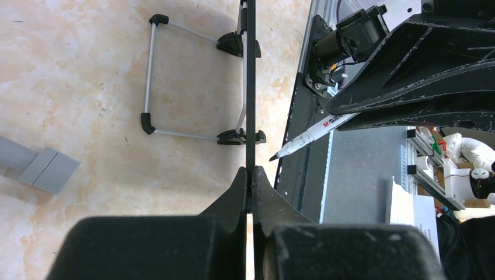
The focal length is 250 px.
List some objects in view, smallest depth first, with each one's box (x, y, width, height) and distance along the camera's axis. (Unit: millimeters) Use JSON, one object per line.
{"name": "gray plastic block", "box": [19, 147, 39, 38], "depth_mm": 205}
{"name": "gray plastic block", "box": [33, 153, 47, 41], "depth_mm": 211}
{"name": "white paper sheet", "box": [388, 178, 51, 78], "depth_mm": 681}

